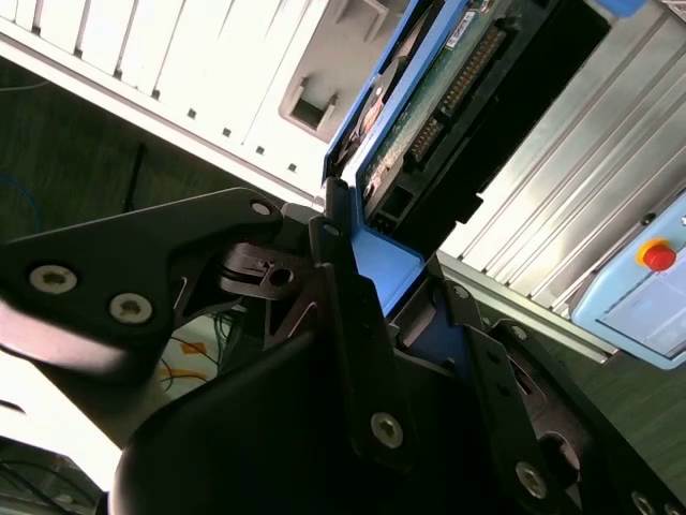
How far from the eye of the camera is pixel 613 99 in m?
0.437

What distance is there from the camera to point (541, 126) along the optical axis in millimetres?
452

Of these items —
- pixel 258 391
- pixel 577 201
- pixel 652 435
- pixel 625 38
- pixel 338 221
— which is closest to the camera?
pixel 258 391

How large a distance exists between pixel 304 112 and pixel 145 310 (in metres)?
0.379

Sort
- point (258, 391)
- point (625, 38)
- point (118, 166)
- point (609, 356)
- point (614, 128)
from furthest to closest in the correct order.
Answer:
point (118, 166) → point (609, 356) → point (614, 128) → point (625, 38) → point (258, 391)

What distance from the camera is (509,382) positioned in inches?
3.72

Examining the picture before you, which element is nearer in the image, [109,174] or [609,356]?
[609,356]

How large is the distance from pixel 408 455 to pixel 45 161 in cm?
159.6

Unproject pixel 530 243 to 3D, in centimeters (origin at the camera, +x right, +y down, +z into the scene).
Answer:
(23.4, -1.5, 52.5)

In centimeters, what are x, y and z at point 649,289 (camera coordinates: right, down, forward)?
(37.5, 4.1, 51.3)

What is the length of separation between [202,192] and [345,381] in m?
1.391

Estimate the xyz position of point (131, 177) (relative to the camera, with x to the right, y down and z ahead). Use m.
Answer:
(-0.667, -0.246, 1.335)

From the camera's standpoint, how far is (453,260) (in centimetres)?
54.0

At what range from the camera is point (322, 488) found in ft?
0.200

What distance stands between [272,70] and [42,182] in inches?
50.75

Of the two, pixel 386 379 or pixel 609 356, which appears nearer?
pixel 386 379

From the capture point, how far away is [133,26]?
405 mm

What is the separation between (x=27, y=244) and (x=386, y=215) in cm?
9.4

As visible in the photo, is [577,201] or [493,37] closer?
[493,37]

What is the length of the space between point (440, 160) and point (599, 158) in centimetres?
44.0

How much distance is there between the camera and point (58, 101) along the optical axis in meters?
1.220

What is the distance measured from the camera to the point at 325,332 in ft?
0.285

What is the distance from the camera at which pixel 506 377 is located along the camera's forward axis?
0.095 metres
